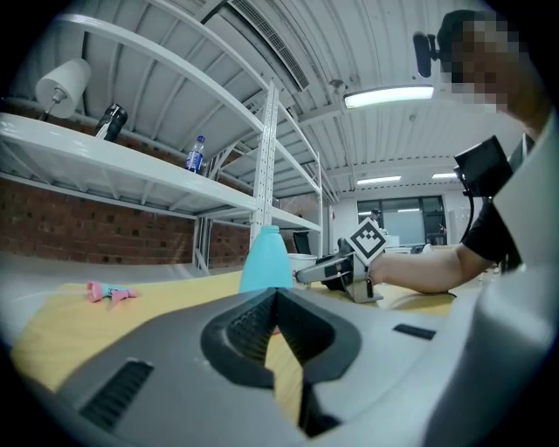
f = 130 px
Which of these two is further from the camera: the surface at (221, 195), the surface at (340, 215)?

the surface at (340, 215)

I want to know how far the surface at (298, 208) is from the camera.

approximately 8.3 ft

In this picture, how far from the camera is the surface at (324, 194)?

approximately 14.0 ft

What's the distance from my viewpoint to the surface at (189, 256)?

approximately 2.8 ft

